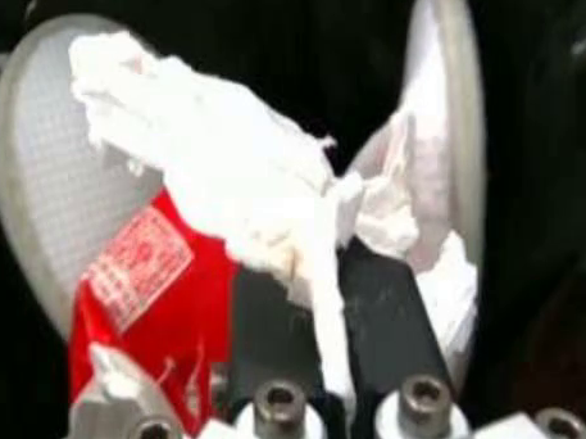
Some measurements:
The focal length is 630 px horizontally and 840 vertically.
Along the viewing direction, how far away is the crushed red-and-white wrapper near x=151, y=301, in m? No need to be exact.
Its depth is about 0.20 m.
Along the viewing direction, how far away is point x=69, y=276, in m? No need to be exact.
Its depth is about 0.22 m.
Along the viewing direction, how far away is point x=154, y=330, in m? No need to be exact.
Its depth is about 0.20 m.
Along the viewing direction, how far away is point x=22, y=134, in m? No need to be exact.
Its depth is about 0.22 m.
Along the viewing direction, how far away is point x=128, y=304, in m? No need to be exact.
Its depth is about 0.20 m.
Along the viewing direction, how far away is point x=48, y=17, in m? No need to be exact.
Its depth is about 0.24 m.
